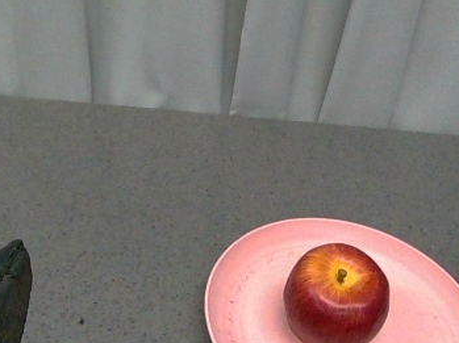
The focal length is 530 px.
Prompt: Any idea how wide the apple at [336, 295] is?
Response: My estimate is 8.1 cm.

